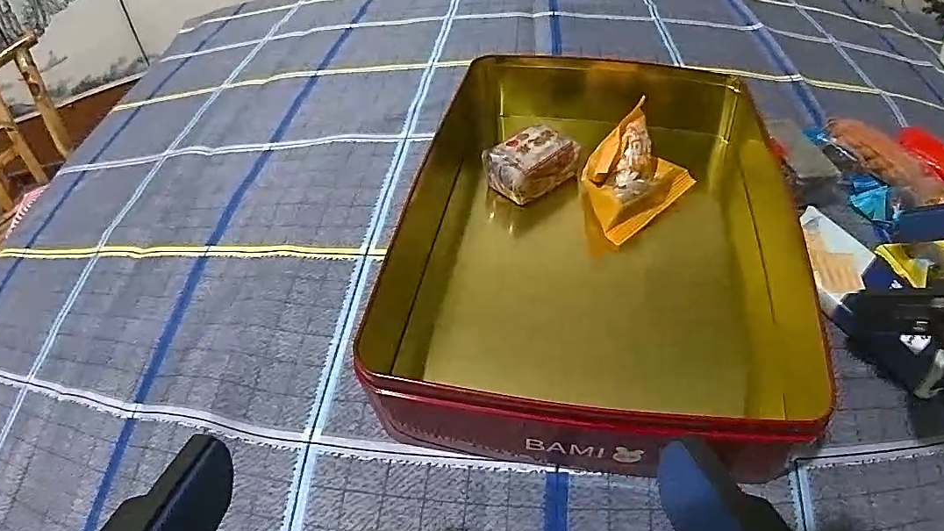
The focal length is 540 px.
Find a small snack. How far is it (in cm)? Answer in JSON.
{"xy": [530, 164], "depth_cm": 28.3}
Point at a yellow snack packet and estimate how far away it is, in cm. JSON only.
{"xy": [627, 188], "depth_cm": 26.5}
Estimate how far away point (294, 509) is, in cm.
20.1
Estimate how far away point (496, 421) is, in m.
0.18
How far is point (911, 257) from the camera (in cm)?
22.5
